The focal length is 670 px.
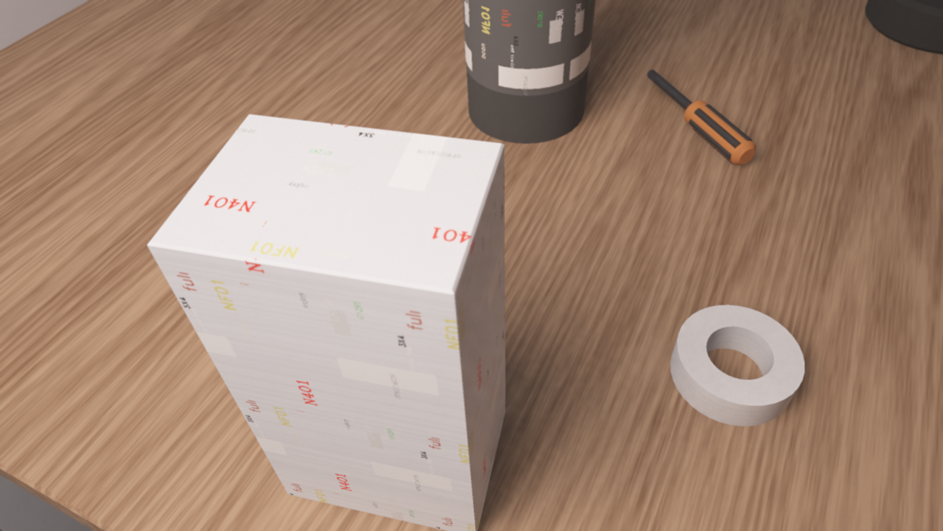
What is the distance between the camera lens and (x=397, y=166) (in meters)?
0.21

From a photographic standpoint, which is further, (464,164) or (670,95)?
(670,95)

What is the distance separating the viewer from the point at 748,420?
320mm

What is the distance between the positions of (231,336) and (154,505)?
0.15 m

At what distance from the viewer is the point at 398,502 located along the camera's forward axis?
0.932ft

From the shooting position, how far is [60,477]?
320 mm

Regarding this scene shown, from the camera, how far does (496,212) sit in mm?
216

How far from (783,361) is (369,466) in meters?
0.20

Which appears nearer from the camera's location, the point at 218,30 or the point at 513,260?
the point at 513,260

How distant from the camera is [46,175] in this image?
0.48 metres

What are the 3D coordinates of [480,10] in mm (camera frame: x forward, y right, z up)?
(422, 6, 160)

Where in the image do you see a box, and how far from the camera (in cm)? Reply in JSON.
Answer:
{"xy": [354, 309], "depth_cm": 18.7}

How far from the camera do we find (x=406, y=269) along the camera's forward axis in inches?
6.96

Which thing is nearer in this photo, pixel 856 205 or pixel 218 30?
pixel 856 205

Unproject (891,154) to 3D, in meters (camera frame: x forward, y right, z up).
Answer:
(0.457, 0.287, 0.076)

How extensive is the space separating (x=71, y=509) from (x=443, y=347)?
23.3 cm

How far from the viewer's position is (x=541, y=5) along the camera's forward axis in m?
0.41

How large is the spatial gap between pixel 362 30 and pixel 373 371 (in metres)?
0.47
